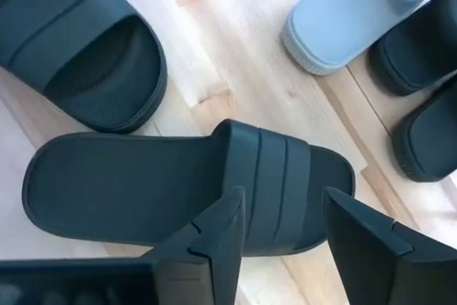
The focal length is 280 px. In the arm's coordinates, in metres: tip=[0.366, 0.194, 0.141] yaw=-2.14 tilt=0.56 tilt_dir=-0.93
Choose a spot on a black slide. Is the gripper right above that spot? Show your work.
Black slide: pixel (189, 191)
Going straight down, the gripper lands at: (251, 198)
Offset right in the image ≈ -0.045 m
Offset up in the image ≈ 0.006 m
Image right, in the arm's axes = (cos(yaw), sin(yaw)) = (cos(-2.14), sin(-2.14)) = (-0.539, -0.842)
Image up, in the arm's axes = (-sin(yaw), cos(yaw)) = (0.842, -0.539)
Move = offset right × image right + offset up × image up = -0.045 × (-0.539, -0.842) + 0.006 × (0.842, -0.539) = (0.029, 0.035) m
Target = tip + move = (0.366, 0.194) + (0.029, 0.035) = (0.395, 0.229) m
Distance to move = √(0.029² + 0.035²) = 0.045 m
Lined up (within 0.02 m)? 0.045 ≥ 0.02, so no
